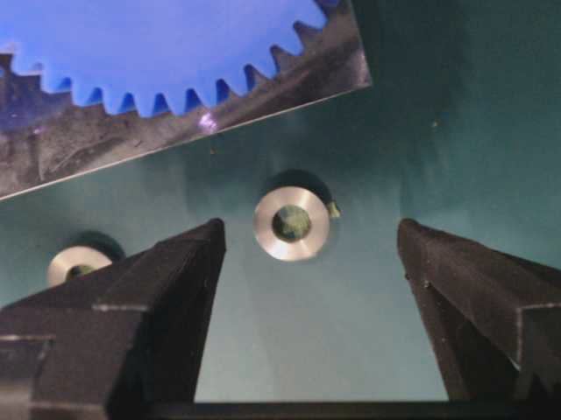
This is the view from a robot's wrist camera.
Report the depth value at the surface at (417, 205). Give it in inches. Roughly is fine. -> 7
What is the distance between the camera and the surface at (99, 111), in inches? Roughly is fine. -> 6
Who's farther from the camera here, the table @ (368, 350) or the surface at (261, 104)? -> table @ (368, 350)
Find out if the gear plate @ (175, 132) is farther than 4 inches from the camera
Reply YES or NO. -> YES
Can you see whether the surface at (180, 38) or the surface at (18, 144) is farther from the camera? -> surface at (18, 144)
